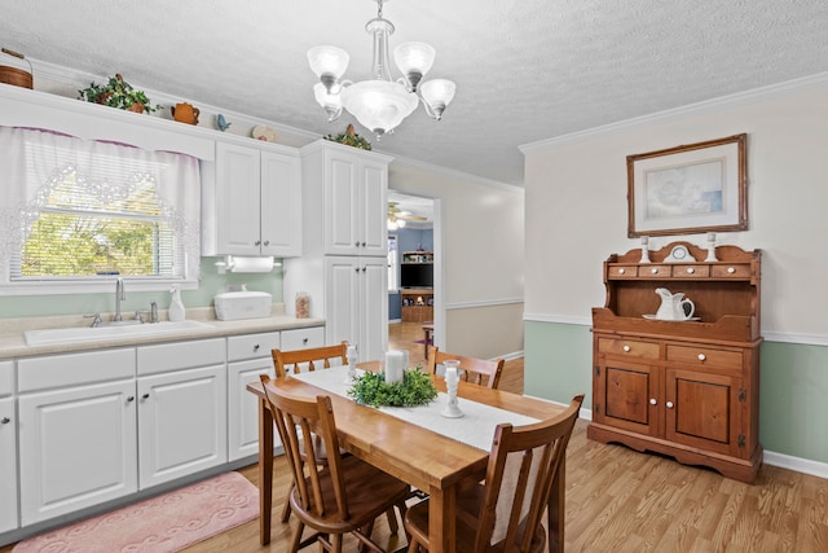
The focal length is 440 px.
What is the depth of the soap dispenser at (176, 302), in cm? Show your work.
Edge pixels: (176, 288), (176, 321)
Actual size ~ 22.8 cm
Size in the image = 321 - 288 = 33 px
Depth = focal length * actual size / size in the image = 440 * 22.8 / 33 = 304.0 cm
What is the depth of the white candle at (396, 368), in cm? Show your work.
Edge pixels: (395, 349), (395, 383)
Actual size ~ 13.9 cm
Size in the image = 383 - 349 = 34 px
Depth = focal length * actual size / size in the image = 440 * 13.9 / 34 = 179.9 cm
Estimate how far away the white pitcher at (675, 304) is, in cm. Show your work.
Edge pixels: (657, 309), (695, 308)
Actual size ~ 26.1 cm
Size in the image = sqrt((695 - 657)**2 + (309 - 308)**2) = 38 px
Depth = focal length * actual size / size in the image = 440 * 26.1 / 38 = 302.2 cm
